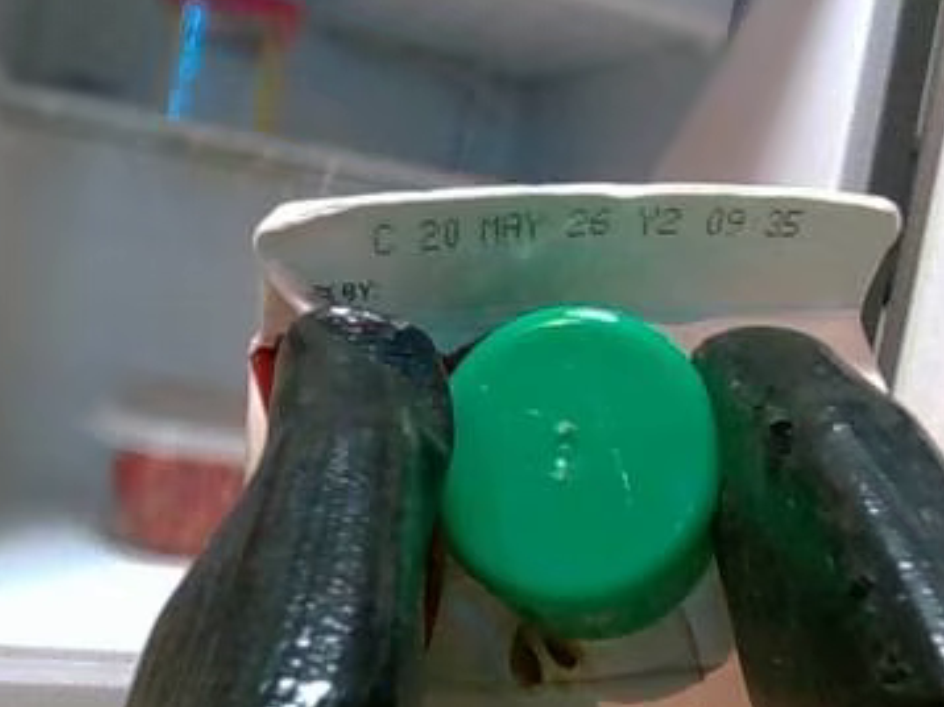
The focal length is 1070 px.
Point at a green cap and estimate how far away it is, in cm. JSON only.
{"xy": [584, 478], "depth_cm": 9.0}
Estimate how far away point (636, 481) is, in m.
0.09
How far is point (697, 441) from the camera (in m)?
0.09
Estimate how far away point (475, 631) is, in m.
0.10
